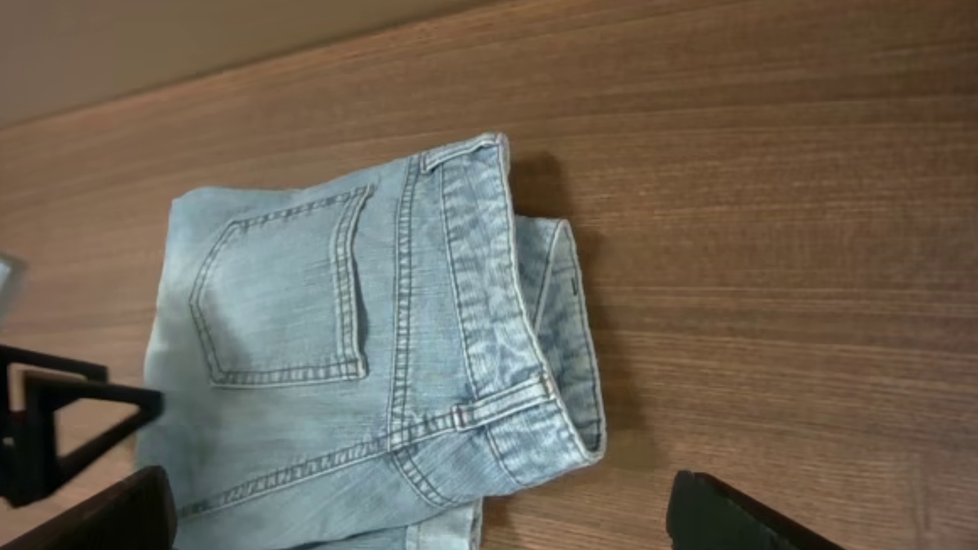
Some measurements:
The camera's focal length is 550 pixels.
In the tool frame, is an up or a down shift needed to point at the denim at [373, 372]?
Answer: Down
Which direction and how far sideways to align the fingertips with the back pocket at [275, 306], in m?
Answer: 0.101m to the left
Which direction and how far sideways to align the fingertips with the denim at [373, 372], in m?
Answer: 0.034m to the left
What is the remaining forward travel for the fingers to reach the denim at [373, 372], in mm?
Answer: Roughly 186mm
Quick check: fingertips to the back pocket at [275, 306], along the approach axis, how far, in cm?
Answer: Roughly 23.8cm
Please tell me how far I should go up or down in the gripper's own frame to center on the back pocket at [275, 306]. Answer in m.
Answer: 0.078m down
